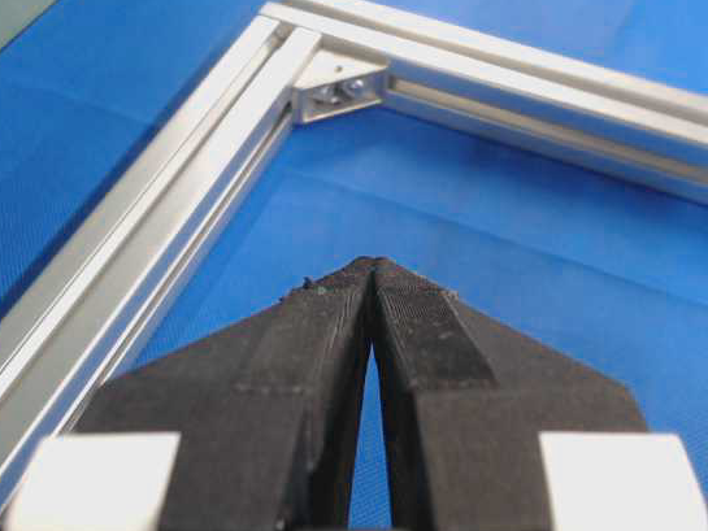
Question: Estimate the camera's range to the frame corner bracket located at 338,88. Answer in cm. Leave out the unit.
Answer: 33.0

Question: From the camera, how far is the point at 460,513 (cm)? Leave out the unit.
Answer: 6.3

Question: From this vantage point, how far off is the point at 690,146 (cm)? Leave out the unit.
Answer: 30.3

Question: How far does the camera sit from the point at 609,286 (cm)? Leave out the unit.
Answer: 29.1

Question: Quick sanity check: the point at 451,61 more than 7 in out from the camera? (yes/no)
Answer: Yes

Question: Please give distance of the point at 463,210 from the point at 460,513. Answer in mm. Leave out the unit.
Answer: 252

